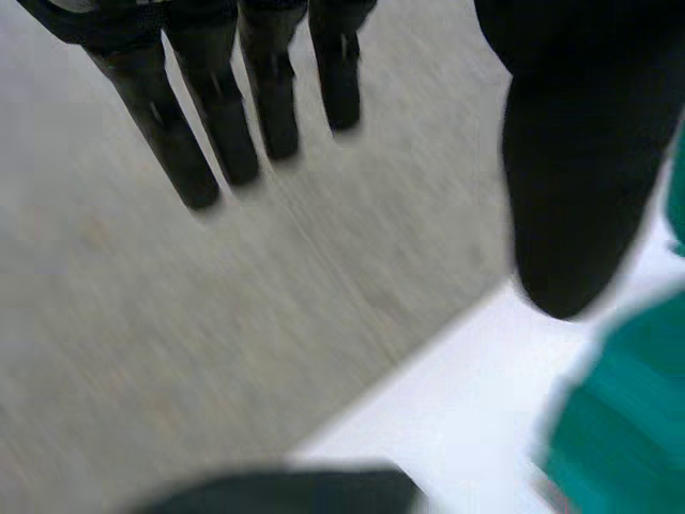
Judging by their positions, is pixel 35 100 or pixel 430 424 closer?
pixel 430 424

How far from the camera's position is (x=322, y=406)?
2.005 feet

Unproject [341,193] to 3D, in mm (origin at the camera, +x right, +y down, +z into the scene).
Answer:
(-3, -104, 650)

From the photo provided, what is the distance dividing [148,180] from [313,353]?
33.5 cm

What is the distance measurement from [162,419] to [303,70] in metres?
0.545

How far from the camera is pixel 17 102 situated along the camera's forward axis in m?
0.539

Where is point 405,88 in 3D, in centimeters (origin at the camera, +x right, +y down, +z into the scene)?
(10.2, -28.7, 69.7)

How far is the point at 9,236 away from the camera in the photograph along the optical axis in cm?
52.3

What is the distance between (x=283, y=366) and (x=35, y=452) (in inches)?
12.40

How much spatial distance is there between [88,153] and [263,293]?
0.983 feet

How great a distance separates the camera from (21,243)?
52.6 cm

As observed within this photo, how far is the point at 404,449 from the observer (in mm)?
427

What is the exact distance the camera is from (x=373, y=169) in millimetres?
667

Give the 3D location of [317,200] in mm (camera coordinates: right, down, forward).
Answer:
(-40, -91, 638)

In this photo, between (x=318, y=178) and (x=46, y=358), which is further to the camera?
(x=318, y=178)

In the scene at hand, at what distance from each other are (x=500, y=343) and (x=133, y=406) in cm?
47.5

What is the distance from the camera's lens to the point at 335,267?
0.636m

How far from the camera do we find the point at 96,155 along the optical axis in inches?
22.00

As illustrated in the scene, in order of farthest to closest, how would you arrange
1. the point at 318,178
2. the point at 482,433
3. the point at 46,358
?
the point at 318,178 > the point at 46,358 > the point at 482,433

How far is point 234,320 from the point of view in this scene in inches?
23.18

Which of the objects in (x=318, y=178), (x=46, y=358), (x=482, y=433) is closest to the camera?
(x=482, y=433)

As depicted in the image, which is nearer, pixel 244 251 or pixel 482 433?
pixel 482 433

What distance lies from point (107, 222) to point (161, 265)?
88 mm
